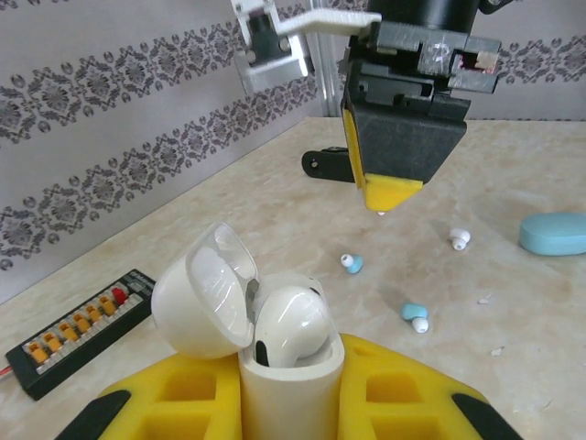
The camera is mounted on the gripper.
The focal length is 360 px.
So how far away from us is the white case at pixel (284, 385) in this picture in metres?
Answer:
Its depth is about 0.063 meters.
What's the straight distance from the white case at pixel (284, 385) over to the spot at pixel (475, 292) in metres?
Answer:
Looks like 0.297 meters.
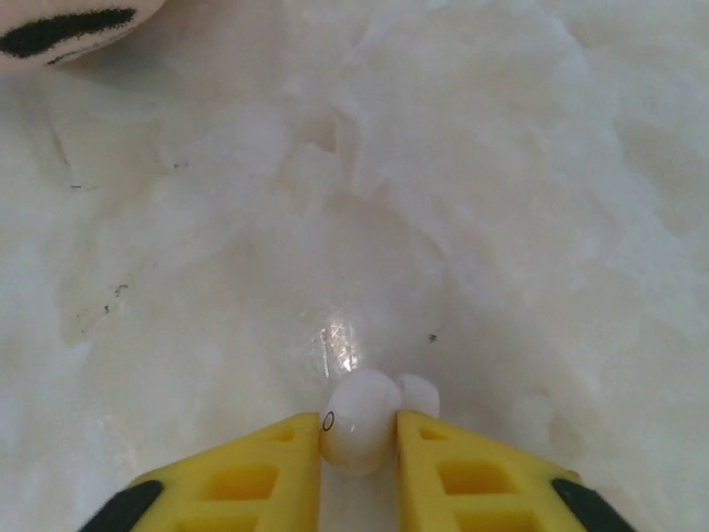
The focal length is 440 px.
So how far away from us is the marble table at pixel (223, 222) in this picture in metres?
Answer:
Its depth is about 0.115 meters.
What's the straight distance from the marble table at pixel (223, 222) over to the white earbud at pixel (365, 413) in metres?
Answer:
Looks like 0.062 meters.
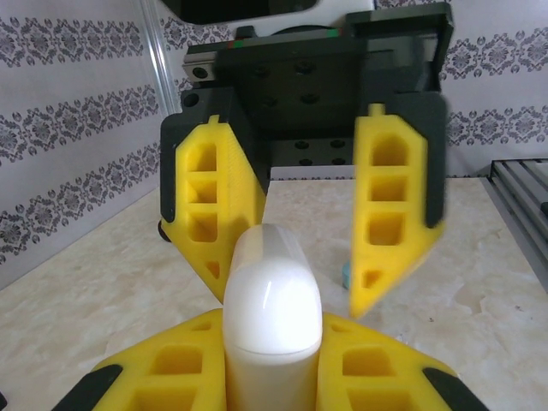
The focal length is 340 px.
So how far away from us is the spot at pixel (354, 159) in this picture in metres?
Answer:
Its depth is about 0.160 meters.
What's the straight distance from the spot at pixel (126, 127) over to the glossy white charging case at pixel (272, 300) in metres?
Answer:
Looks like 0.771 meters.
